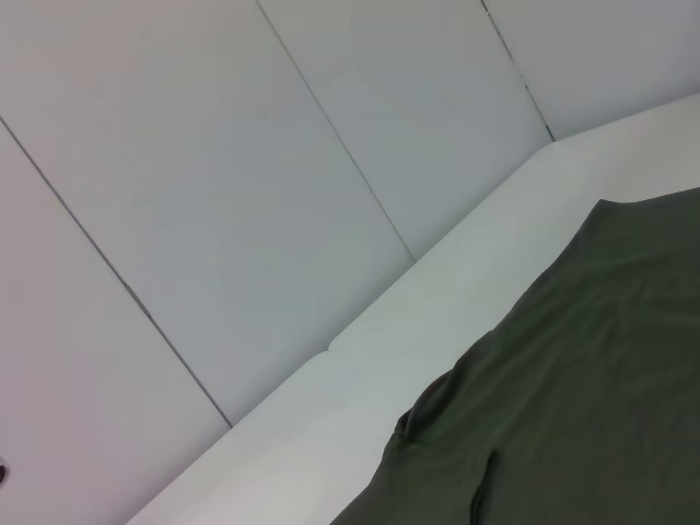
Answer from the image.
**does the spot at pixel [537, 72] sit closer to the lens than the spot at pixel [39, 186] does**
no

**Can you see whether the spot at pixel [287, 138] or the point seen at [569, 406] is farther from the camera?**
the spot at pixel [287, 138]

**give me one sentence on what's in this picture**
A dark green piece of fabric lies on a plain white surface, next to pale panels separated by thin dark seams.

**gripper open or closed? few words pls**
Can't tell, no gripper clearly visible.

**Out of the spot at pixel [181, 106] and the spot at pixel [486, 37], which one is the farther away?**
the spot at pixel [486, 37]

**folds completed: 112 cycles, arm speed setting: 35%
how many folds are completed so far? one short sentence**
112 fold cycles are completed.

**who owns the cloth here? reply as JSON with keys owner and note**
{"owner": null, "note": "can't tell who owns it from a photo"}

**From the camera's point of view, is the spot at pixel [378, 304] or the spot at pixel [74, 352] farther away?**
the spot at pixel [378, 304]

